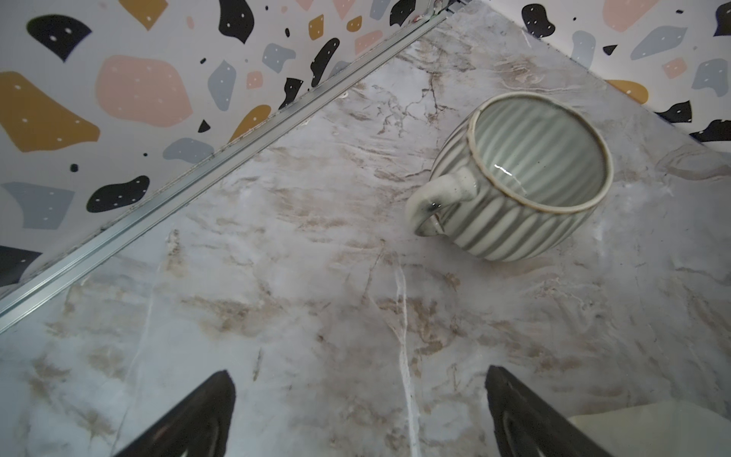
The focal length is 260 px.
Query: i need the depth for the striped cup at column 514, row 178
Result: 202 mm
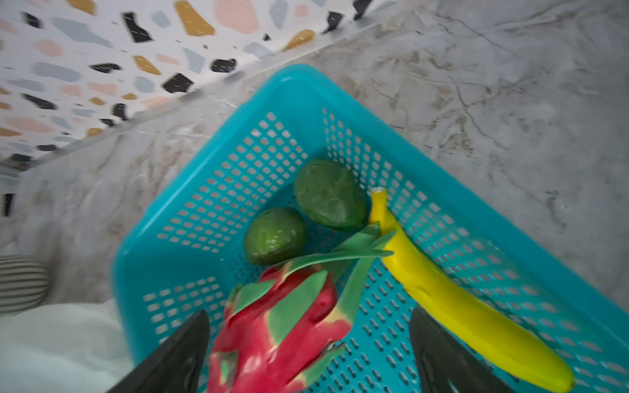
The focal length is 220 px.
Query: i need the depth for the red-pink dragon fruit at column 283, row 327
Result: 155 mm
